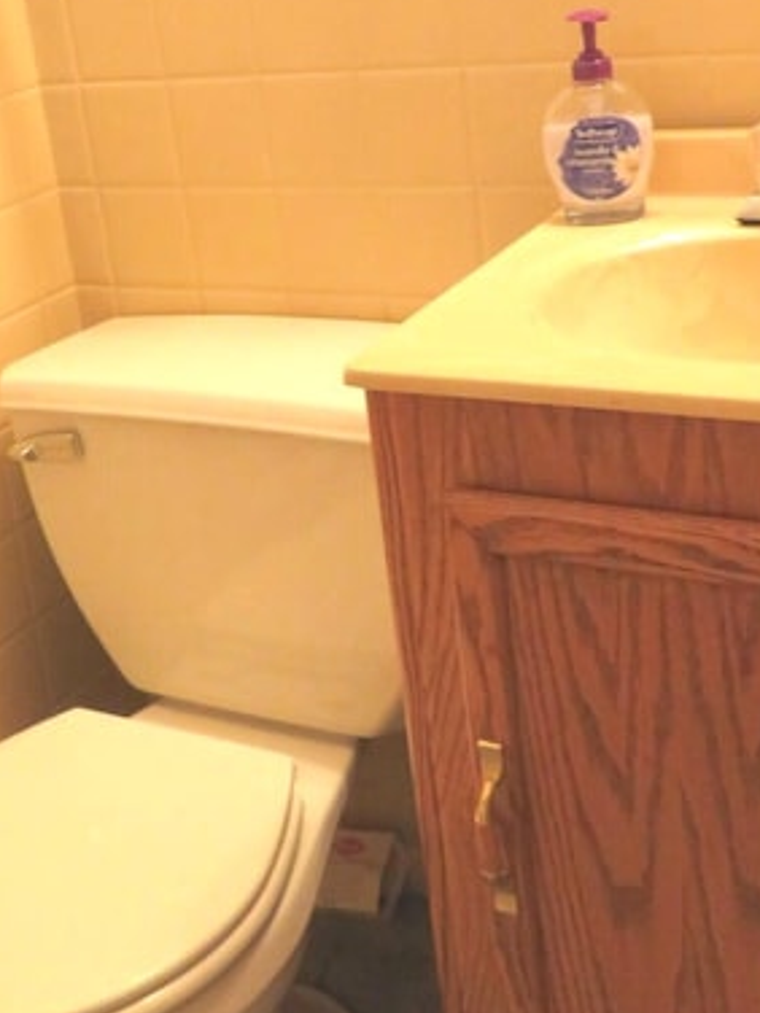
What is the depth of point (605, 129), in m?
1.316
